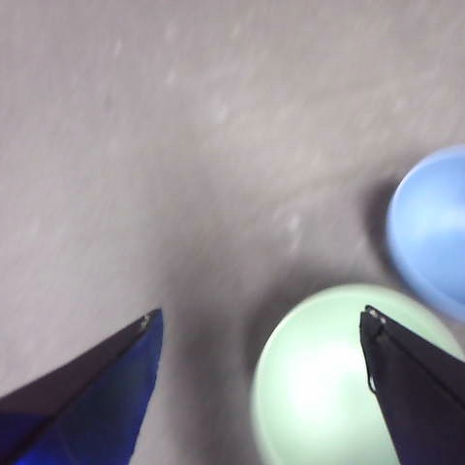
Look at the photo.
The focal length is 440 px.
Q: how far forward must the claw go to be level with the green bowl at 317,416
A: roughly 16.8 cm
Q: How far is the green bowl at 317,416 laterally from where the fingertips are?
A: 4.4 cm to the right
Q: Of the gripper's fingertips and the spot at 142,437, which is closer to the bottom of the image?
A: the spot at 142,437
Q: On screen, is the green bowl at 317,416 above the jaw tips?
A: no
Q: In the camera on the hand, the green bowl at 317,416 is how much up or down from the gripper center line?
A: 19.2 cm down
